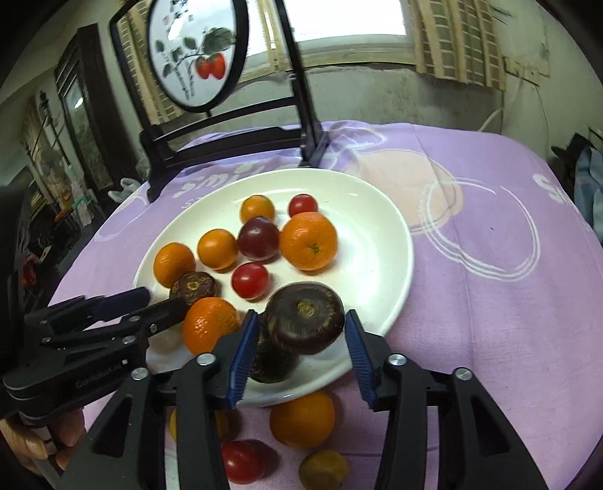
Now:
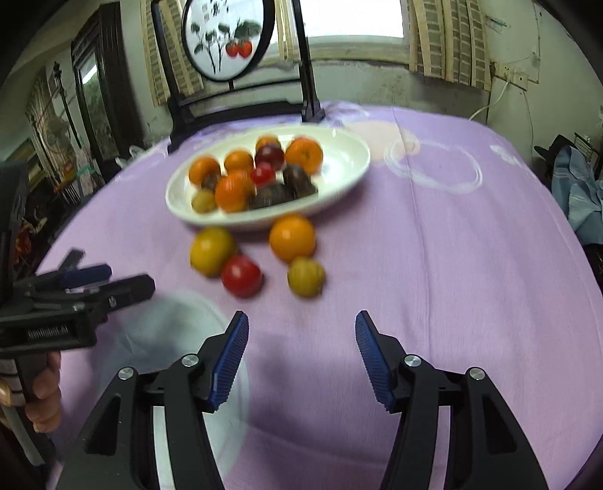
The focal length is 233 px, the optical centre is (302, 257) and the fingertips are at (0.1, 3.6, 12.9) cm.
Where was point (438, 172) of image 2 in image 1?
[491, 240]
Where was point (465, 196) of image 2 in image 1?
[524, 281]
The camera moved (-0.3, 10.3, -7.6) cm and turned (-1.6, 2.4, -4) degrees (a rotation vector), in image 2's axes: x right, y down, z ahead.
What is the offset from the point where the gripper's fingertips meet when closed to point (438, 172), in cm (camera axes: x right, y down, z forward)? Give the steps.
In image 1: (491, 240)
Lens distortion: too large to triangulate
Depth by eye ≈ 24.8 cm
Right of the camera ≈ 17.5 cm
Down from the camera ≈ -10.9 cm
Offset = (right, down, depth) - fingertips = (17.5, -10.9, 24.8) - (0.1, 3.6, 12.9) = (17.4, -14.5, 11.9) cm
Between the fingers? no
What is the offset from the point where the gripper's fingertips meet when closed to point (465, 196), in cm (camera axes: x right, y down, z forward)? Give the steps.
In image 1: (524, 281)
Lens distortion: too large to triangulate
Depth by eye ≈ 21.3 cm
Right of the camera ≈ 18.8 cm
Down from the camera ≈ -7.0 cm
Offset = (right, down, depth) - fingertips = (18.8, -7.0, 21.3) - (0.1, 3.6, 12.9) = (18.7, -10.6, 8.4) cm
Between the fingers? no
